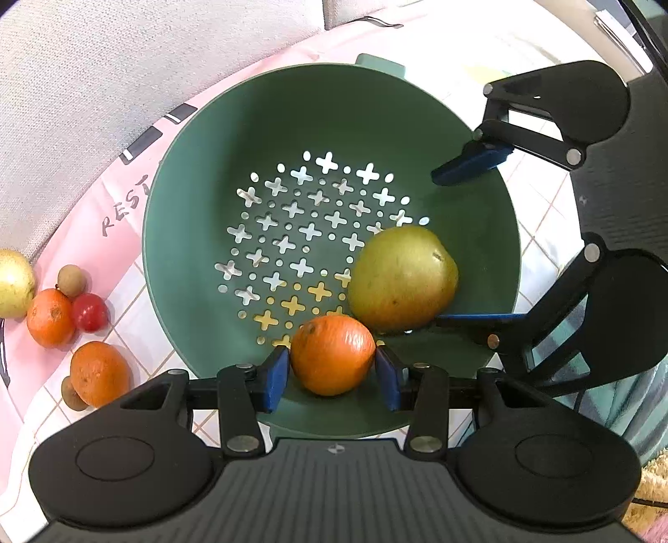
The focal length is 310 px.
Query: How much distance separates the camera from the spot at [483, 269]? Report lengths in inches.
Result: 5.4 inches
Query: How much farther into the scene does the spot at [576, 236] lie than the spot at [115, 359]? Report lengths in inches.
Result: 2.2 inches
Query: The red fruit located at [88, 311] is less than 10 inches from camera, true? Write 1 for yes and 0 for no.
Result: 1
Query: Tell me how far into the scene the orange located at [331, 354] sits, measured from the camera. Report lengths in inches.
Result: 4.5 inches
